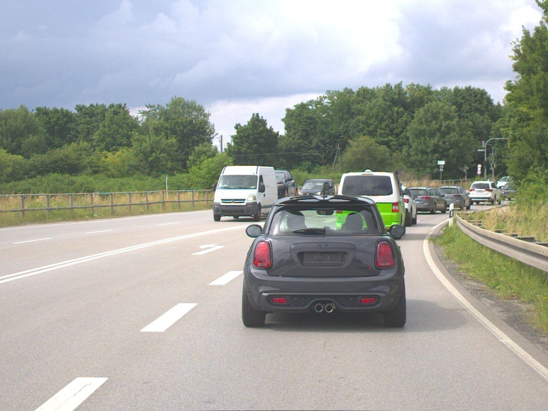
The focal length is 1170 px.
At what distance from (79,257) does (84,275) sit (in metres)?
5.42

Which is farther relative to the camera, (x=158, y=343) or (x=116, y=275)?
(x=116, y=275)

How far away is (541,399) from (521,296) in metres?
7.51

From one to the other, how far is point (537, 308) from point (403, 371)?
17.0ft

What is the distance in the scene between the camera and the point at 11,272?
20.5 m

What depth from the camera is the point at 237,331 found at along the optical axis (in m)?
12.4

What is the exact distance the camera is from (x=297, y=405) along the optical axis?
8061 millimetres

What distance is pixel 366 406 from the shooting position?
8.09 m

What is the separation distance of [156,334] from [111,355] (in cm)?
156

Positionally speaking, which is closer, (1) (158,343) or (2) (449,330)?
(1) (158,343)

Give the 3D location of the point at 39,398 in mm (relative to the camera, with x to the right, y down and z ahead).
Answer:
(-1672, 1371, 8385)

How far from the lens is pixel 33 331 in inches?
485

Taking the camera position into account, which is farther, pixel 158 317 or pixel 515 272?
pixel 515 272

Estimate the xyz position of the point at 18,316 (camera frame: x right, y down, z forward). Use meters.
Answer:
(-2.97, 1.29, 13.64)

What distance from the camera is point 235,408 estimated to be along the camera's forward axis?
8.12 metres

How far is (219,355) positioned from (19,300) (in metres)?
5.78

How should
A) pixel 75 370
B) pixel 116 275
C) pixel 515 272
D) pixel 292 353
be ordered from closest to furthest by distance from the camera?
pixel 75 370
pixel 292 353
pixel 515 272
pixel 116 275

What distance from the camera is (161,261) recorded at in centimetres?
2385

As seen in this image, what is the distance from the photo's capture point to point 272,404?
8.19 metres

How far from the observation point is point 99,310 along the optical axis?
47.2 feet

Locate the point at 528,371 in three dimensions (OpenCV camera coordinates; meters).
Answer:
(2.10, 1.36, 9.68)

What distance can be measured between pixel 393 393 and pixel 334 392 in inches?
17.5

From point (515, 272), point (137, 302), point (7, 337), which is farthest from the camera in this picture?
point (515, 272)
